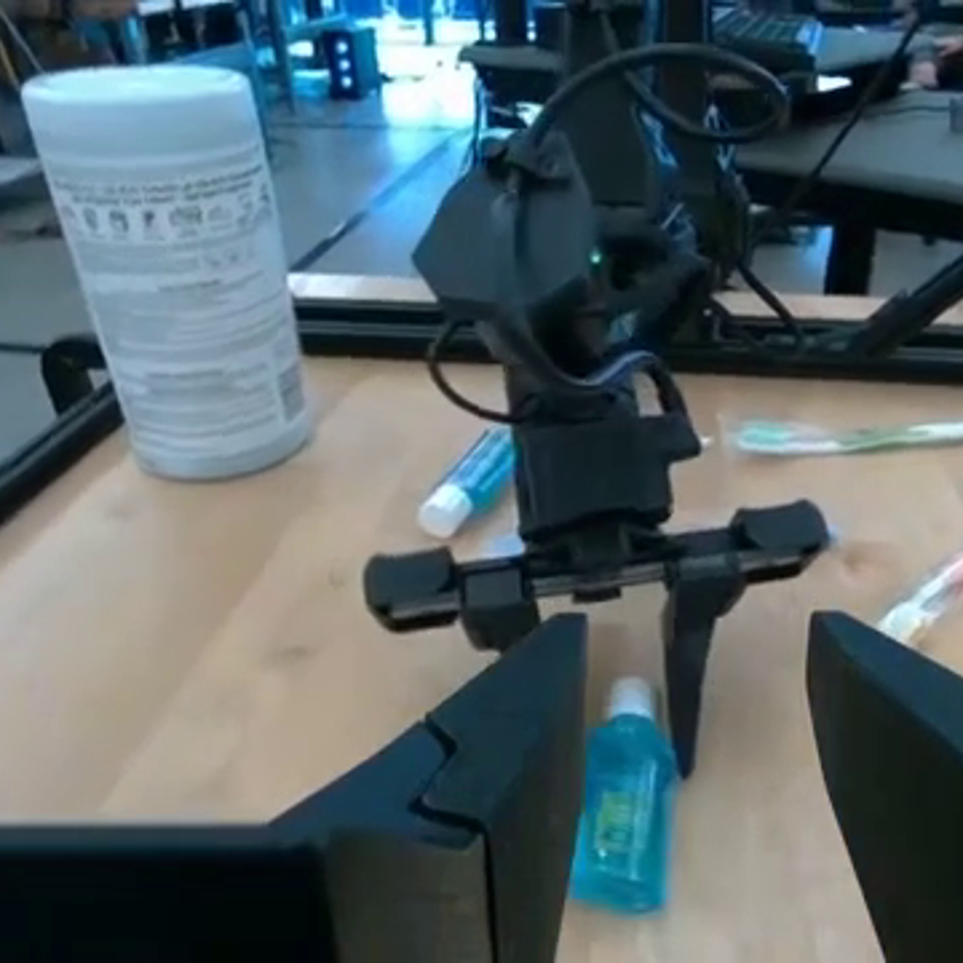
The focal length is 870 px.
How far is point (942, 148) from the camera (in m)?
1.006
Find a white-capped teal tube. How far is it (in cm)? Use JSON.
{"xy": [474, 482], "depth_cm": 47.6}
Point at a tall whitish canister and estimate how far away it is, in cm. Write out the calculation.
Pixel: (145, 132)
Edges: (83, 292), (279, 236)
Span in the image = √((279 - 83)² + (292 - 236)²) = 204 px
Actual span ≈ 10.3 cm
Distance = focal length × actual span / span in the image = 870 × 10.3 / 204 = 43.9 cm
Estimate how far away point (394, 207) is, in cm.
370.1
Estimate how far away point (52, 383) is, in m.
0.600
